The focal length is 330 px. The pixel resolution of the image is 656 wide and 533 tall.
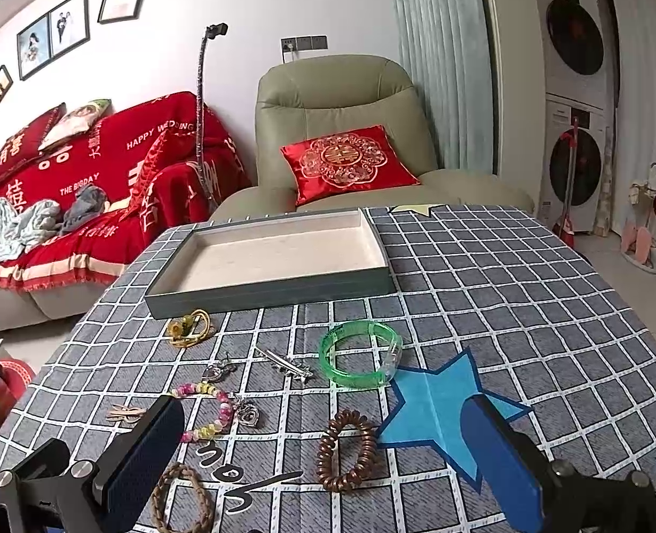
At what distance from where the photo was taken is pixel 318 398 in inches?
9.71

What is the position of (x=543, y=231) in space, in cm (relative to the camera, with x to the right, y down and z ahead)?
(38.2, -7.3, 49.2)

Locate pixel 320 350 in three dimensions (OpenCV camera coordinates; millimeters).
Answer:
(-6, 72, 277)

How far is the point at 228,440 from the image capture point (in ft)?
0.703

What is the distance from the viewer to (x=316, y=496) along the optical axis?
0.563 ft

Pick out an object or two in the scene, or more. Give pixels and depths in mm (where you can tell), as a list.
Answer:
- green bangle [361,353]
- gold hair tie [191,329]
- brown spiral tie [347,451]
- braided tan band [183,501]
- empty grey tray [271,291]: 354 mm
- silver clip [285,363]: 276 mm

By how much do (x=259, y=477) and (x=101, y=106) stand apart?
7.071 ft

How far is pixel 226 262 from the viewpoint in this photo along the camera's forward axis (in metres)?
0.474

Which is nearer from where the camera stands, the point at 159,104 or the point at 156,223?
the point at 156,223

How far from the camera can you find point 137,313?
0.384 meters

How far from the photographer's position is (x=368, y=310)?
345mm

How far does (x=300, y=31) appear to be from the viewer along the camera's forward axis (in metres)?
1.544

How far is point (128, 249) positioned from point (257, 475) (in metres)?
1.111

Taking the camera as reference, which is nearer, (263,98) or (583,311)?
(583,311)

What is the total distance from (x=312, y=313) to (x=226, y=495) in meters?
0.208

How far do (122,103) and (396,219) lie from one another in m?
1.939

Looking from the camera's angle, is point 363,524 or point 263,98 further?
point 263,98

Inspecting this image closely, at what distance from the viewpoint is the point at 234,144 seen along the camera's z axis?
1766 mm
